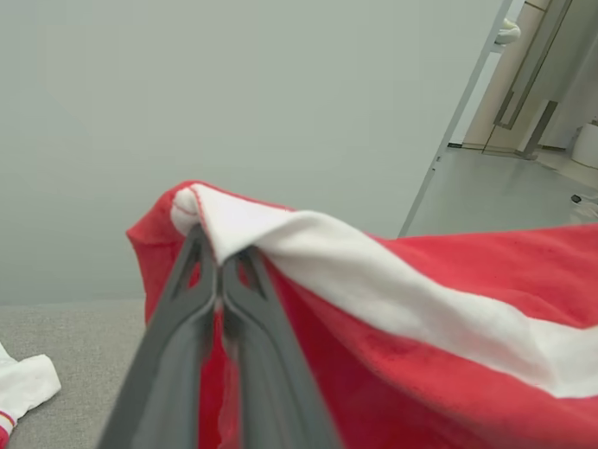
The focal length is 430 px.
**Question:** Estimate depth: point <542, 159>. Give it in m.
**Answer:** 4.28

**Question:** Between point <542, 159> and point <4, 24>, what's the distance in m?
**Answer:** 4.58

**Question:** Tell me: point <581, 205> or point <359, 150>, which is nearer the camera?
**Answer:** point <359, 150>

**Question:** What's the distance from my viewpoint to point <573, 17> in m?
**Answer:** 3.58

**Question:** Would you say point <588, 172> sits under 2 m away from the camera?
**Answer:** no

